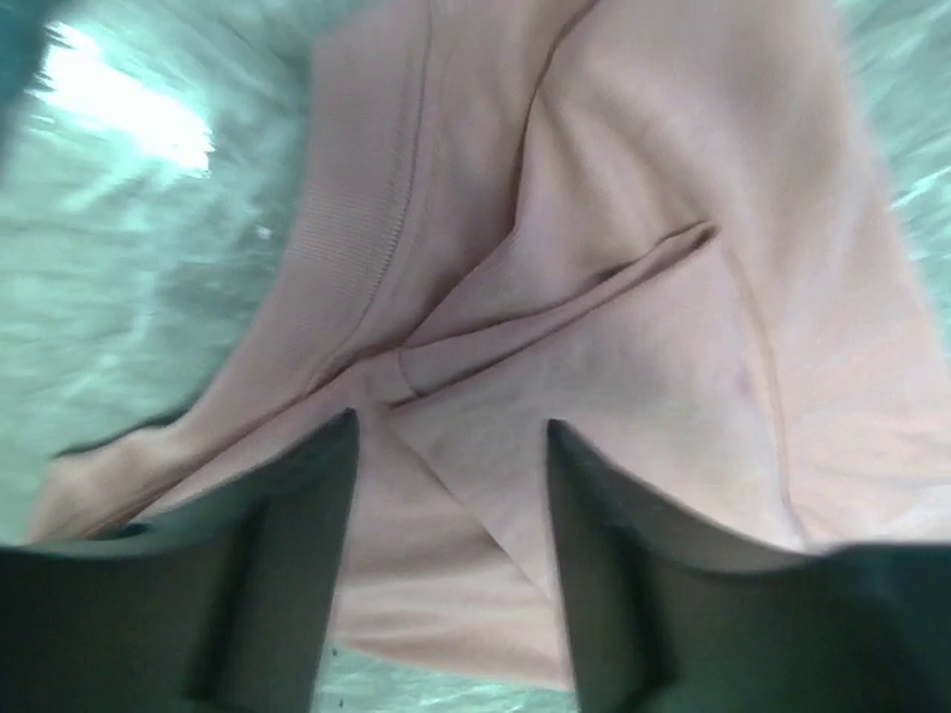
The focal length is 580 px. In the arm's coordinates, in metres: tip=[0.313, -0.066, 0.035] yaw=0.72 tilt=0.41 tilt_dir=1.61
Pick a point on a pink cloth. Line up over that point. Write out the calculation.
Pink cloth: pixel (602, 216)
Going straight down, the gripper lands at: (432, 380)
Gap right in the image ≈ 0.046 m
Gap up in the image ≈ 0.046 m
Image right, in the arm's axes = (cos(yaw), sin(yaw)) = (cos(0.72), sin(0.72)) = (0.752, 0.659)
Image up, in the arm's axes = (-sin(yaw), cos(yaw)) = (-0.659, 0.752)
Move = gap right * image right + gap up * image up = 0.046 * (0.752, 0.659) + 0.046 * (-0.659, 0.752) = (0.004, 0.065) m
New position = tip + move = (0.313, -0.066) + (0.004, 0.065) = (0.317, -0.001) m
Distance to move = sqrt(0.004^2 + 0.065^2) = 0.065 m
Lined up before moving (within 0.02 m)? 0.065 >= 0.02, so no
